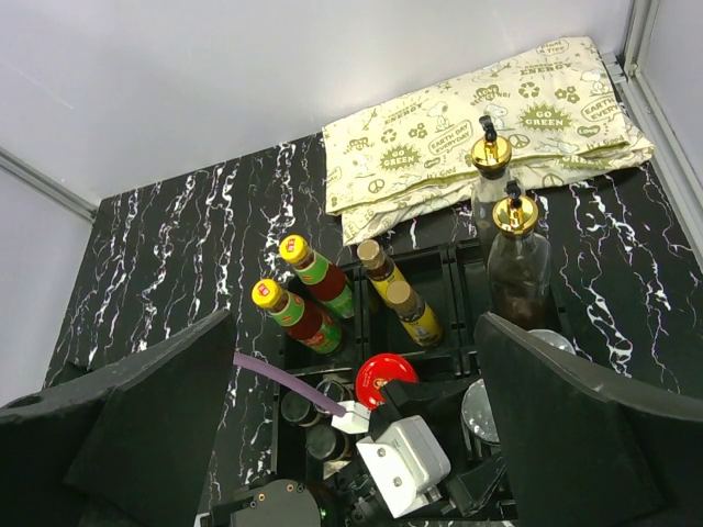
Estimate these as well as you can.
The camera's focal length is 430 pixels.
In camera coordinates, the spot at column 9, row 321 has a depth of 33 inches.
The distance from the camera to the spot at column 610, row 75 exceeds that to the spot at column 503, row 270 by 12 inches.
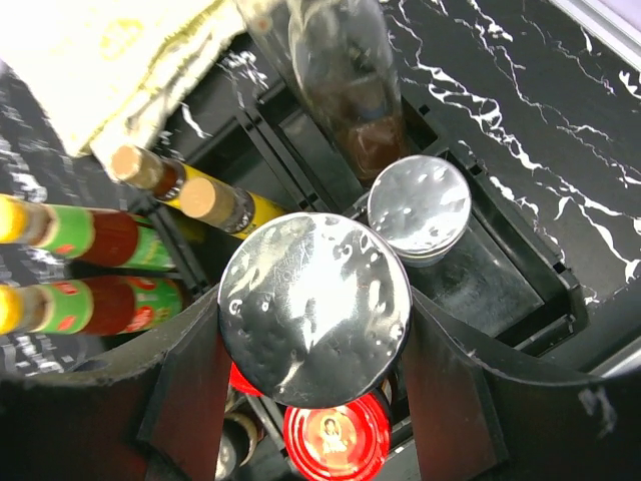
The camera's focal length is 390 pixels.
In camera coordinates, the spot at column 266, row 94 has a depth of 15 inches.
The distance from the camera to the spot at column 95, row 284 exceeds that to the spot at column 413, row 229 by 4 inches.
